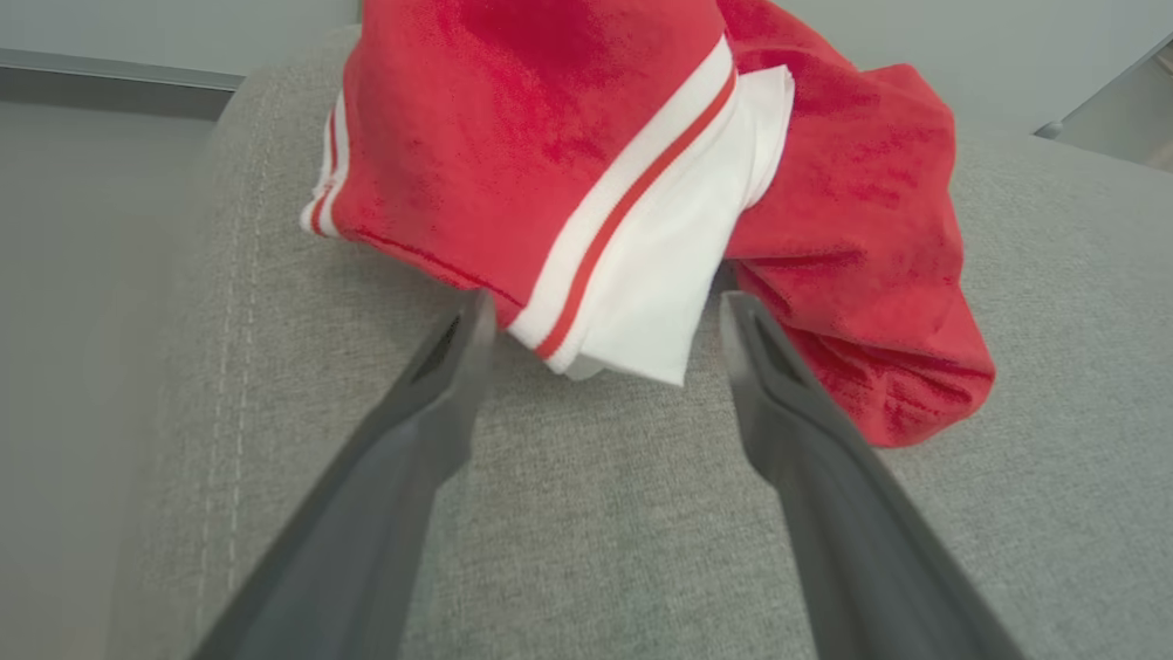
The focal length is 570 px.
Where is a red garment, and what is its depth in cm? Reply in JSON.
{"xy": [557, 137], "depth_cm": 15.1}
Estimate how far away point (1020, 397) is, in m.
0.22
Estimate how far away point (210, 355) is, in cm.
17.8
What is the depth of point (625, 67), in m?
0.15
